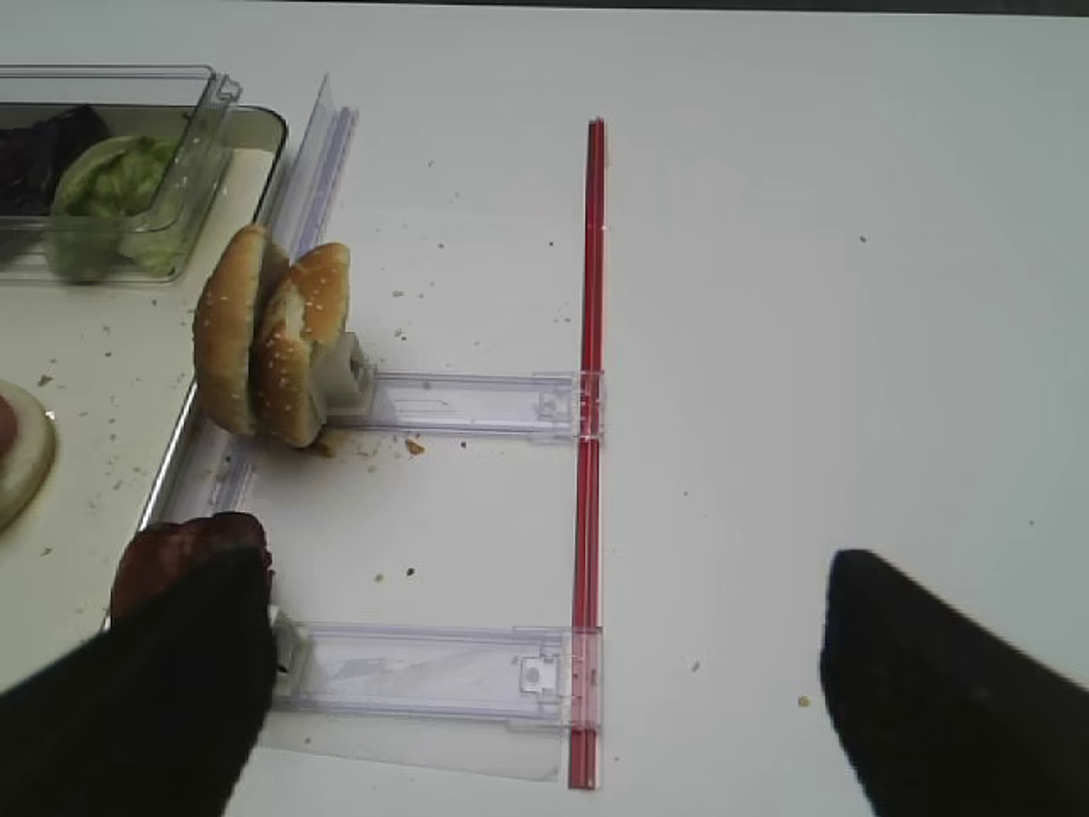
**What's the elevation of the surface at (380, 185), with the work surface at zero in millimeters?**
0 millimetres.

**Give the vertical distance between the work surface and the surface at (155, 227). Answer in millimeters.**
30 millimetres.

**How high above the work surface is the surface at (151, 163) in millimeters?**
28 millimetres.

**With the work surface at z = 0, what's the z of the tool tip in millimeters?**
221 millimetres.

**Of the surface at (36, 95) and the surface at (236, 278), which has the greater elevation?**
The surface at (236, 278).

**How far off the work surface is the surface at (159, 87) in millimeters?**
40 millimetres.

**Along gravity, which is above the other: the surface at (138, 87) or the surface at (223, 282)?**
The surface at (223, 282).

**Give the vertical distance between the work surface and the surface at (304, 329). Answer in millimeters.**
80 millimetres.

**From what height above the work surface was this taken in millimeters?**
336 millimetres.

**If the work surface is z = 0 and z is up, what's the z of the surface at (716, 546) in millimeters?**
0 millimetres.

